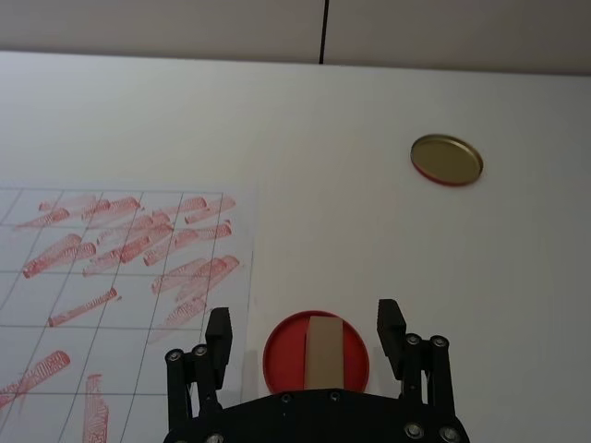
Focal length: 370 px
1. Which sits in front relative to the camera, the point at 65,145 or the point at 300,382?
point at 300,382
